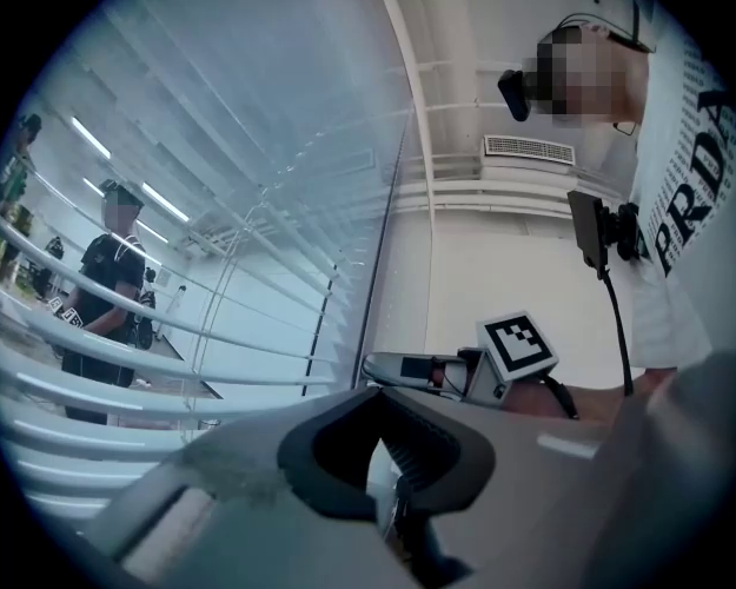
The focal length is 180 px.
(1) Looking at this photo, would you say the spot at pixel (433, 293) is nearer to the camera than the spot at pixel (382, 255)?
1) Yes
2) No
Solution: 2) No
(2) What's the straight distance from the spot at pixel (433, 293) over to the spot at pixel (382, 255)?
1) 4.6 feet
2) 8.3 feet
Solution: 1) 4.6 feet
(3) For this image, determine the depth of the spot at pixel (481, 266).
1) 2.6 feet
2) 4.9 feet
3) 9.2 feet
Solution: 2) 4.9 feet
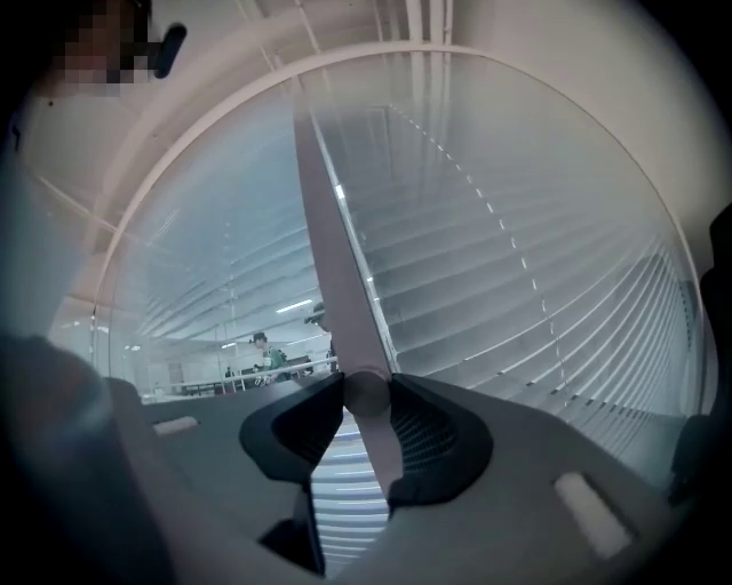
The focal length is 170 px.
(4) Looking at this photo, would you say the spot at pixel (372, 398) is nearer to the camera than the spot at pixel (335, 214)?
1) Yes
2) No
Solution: 1) Yes
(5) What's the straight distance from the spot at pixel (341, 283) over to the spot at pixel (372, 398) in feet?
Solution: 0.3 feet.
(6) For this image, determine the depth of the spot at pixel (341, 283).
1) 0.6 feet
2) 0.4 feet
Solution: 2) 0.4 feet
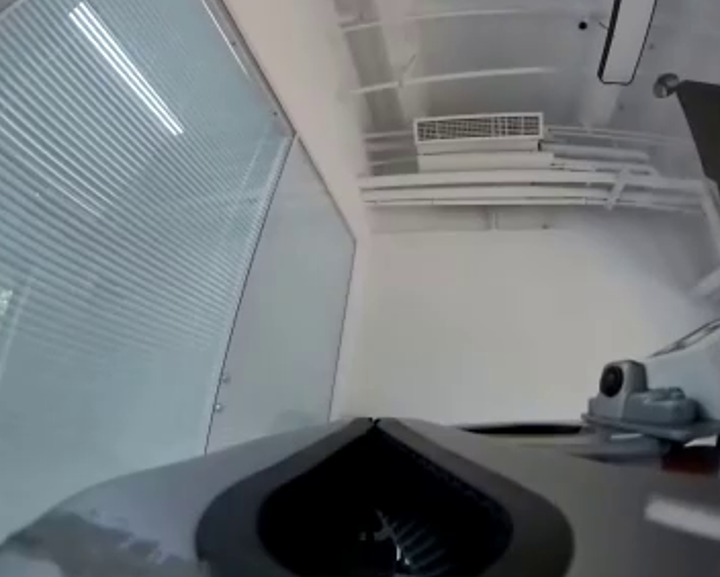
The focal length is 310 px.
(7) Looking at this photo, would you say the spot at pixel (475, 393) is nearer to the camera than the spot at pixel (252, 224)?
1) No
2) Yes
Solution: 1) No
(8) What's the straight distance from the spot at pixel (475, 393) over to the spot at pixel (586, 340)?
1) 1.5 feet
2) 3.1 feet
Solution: 2) 3.1 feet
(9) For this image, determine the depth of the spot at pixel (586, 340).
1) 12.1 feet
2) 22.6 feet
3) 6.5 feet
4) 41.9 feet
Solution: 3) 6.5 feet
